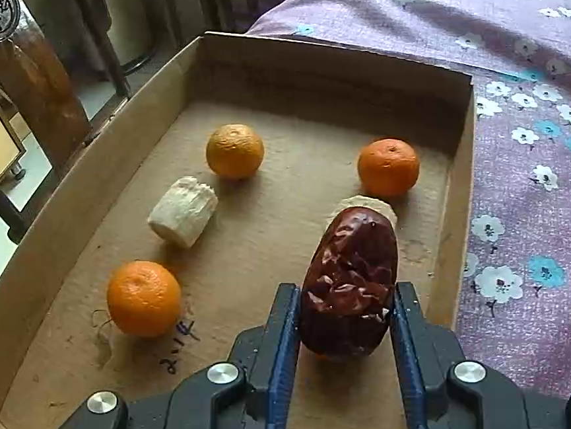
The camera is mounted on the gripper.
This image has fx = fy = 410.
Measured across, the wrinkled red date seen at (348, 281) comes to 2.4cm.
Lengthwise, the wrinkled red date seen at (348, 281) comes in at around 4.3cm.
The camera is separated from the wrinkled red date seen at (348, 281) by 10.6cm.
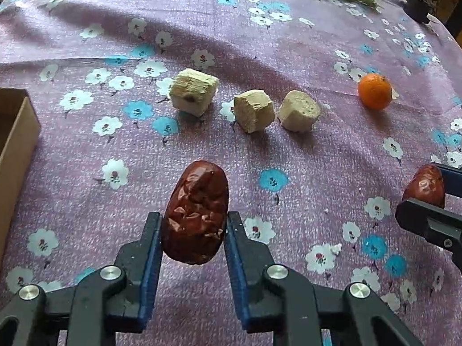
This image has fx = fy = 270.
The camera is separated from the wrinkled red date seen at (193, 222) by 10.3cm.
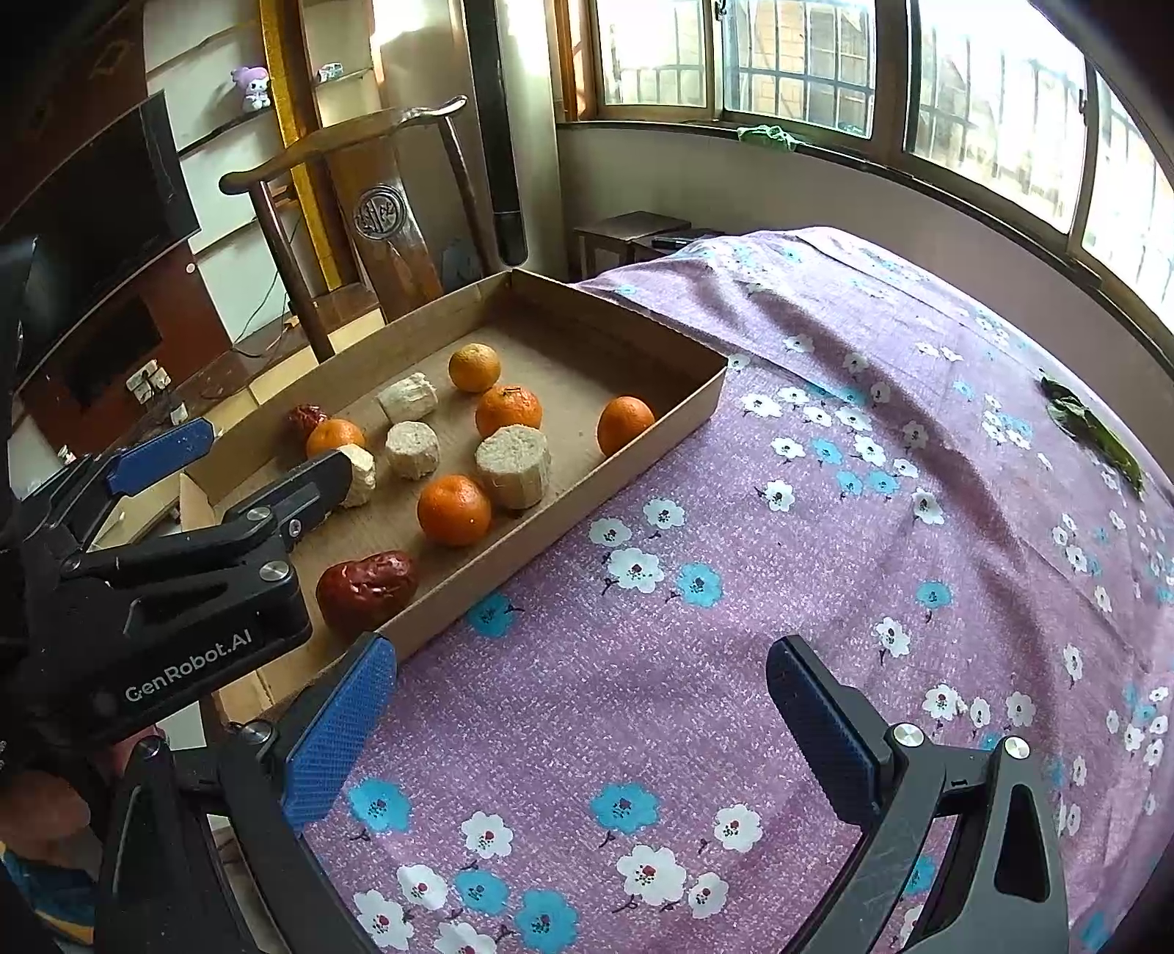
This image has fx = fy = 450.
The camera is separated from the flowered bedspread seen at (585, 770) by 15.1cm.
